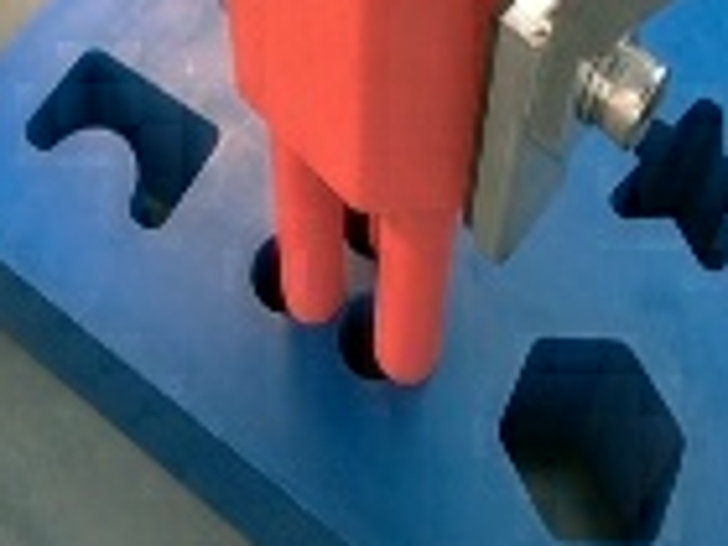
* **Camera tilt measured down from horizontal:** 58°
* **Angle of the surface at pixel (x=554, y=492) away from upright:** 84°
